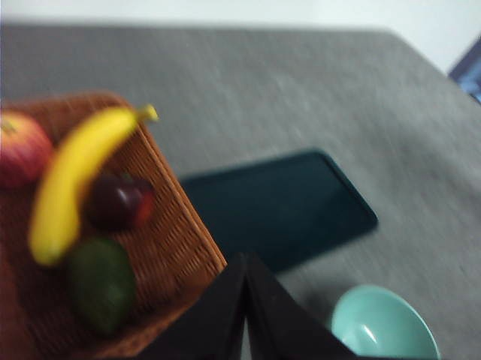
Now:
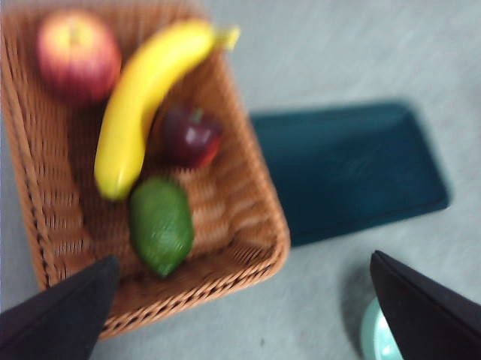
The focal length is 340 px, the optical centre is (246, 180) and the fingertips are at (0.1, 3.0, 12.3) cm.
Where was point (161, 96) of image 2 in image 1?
[94, 170]
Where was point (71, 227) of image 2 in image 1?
[7, 309]
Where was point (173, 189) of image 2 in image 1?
[110, 246]
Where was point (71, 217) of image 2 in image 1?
[5, 299]
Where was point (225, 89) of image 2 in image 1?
[151, 155]
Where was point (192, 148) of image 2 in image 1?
[126, 208]
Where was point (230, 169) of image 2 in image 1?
[165, 223]
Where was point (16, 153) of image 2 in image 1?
out of view
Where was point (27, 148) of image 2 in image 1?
out of view
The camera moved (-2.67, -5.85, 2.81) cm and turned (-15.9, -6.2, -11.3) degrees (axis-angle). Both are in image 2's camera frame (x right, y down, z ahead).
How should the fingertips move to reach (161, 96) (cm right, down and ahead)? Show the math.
In image 1: (94, 170)
Lens distortion: small
Without the rotation = (94, 170) rotated by (15.9, 6.2, 11.3) degrees = (143, 48)
Parallax in y = 48 - 96 = -48 px
Pixels from centre = 48 - 180 = -132 px
Depth = (focal length × move down - pixels from centre × move ahead) / parallax = (340 × (-5.85) - (-132) × 2.81) / (-48) = (-1989 - (-370.92)) / (-48) = -1618.08 / (-48) = 33.7 cm
Right of the camera ≈ -8.3 cm
Down from the camera ≈ -8.3 cm
From the fingertips = (right, down, depth) - fingertips = (-8.3, -8.3, 33.7) - (0.1, 3.0, 12.3) = (-8.4, -11.3, 21.4) cm
Would closing now pinch that exact spot? no
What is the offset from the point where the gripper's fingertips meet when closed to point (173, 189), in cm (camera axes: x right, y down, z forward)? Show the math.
In image 1: (110, 246)
Lens distortion: small
Without the rotation = (110, 246) rotated by (15.9, 6.2, 11.3) degrees = (151, 127)
Parallax in y = 127 - 189 = -62 px
Pixels from centre = 127 - 180 = -53 px
Depth = (focal length × move down - pixels from centre × move ahead) / parallax = (340 × (-5.85) - (-53) × 2.81) / (-62) = (-1989 - (-148.93)) / (-62) = -1840.07 / (-62) = 29.7 cm
Right of the camera = (x - centre x) × depth / focal length = (173 - 246) × 29.7 / 340 = -6.4 cm
Down from the camera = (y - centre y) × depth / focal length = (189 - 180) × 29.7 / 340 = 0.8 cm
From the fingertips = (right, down, depth) - fingertips = (-6.4, 0.8, 29.7) - (0.1, 3.0, 12.3) = (-6.5, -2.2, 17.4) cm
Would closing now pinch that exact spot? no
